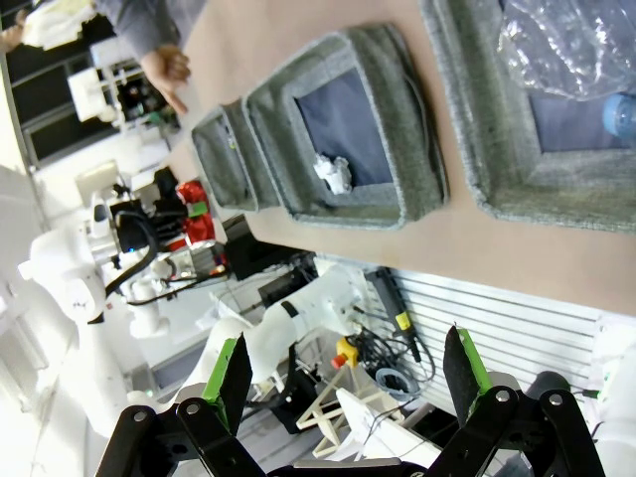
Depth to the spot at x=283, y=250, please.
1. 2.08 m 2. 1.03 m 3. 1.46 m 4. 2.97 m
1
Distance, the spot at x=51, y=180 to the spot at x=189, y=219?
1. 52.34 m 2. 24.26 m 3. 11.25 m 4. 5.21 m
4
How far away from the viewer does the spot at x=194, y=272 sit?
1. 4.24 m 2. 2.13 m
2
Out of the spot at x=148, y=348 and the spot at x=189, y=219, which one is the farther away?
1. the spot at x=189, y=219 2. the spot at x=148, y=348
2
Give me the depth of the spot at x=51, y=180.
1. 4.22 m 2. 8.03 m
1
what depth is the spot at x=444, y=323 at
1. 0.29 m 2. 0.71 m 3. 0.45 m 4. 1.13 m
2
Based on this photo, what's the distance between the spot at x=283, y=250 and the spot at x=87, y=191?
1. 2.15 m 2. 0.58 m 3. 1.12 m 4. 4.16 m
4
